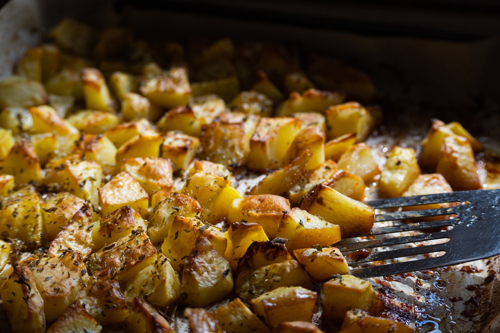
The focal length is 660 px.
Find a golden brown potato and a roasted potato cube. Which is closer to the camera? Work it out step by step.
Golden brown potato: at (339, 210), depth ≈ 32.4 cm
Roasted potato cube: at (271, 279), depth ≈ 29.3 cm
Depths: 29.3 < 32.4
Answer: roasted potato cube
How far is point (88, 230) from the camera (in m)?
0.324
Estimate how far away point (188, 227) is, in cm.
31.1
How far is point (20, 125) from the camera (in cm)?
41.3
